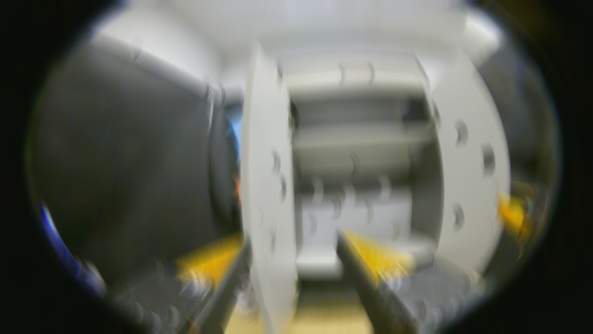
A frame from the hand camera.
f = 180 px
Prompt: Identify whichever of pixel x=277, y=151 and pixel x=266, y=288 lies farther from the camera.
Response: That would be pixel x=277, y=151.

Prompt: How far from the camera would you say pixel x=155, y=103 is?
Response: Maybe 0.59m.

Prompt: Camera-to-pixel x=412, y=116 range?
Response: That's 0.54m.

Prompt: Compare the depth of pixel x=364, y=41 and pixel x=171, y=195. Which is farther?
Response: Pixel x=364, y=41 is farther.

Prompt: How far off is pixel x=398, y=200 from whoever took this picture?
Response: About 0.63m from the camera.

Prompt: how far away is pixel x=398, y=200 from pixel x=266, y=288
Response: Close to 0.64m.

